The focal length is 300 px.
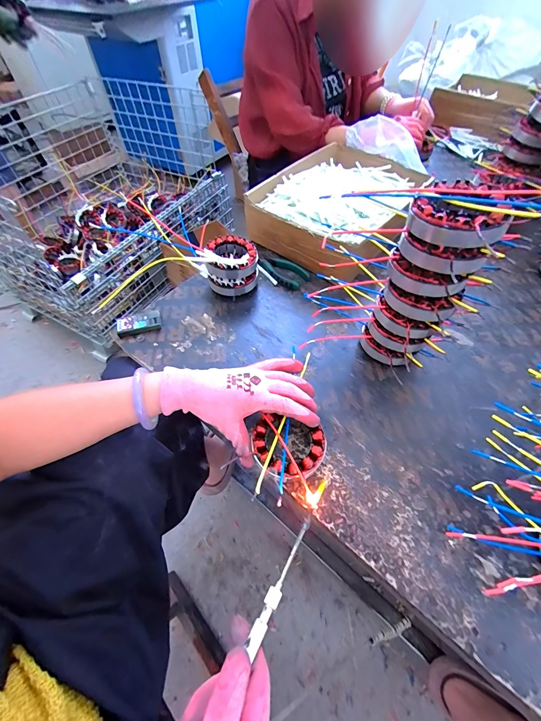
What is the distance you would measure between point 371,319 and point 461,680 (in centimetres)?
61.7

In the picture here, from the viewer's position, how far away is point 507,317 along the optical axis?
51.6cm

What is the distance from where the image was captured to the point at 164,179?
54.65 inches

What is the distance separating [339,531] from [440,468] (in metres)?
0.148

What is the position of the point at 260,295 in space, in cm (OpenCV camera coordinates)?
(-1.7, -11.3, 52.7)

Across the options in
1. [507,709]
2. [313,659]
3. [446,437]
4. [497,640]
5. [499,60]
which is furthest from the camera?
[499,60]

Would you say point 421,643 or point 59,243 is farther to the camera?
point 59,243

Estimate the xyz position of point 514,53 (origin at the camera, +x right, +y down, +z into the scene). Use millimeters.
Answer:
(822, -1032, 1013)

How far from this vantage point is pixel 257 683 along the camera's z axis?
0.232m

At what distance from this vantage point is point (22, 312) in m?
1.270

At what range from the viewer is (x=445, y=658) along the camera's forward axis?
20.78 inches

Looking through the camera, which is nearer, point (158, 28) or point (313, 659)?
point (313, 659)

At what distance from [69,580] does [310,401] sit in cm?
32.3

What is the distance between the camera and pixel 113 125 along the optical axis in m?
1.278

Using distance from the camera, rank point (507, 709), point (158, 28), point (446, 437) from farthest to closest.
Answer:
1. point (158, 28)
2. point (507, 709)
3. point (446, 437)

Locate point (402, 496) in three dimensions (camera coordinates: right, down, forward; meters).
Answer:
(0.151, 0.156, 0.346)

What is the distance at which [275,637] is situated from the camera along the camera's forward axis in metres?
0.673

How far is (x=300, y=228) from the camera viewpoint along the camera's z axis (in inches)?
19.37

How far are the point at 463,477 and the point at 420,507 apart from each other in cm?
6.8

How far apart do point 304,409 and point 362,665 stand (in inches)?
27.98

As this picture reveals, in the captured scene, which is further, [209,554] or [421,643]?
[209,554]

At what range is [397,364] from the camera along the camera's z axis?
43.3 centimetres

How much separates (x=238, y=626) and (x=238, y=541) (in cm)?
62.3
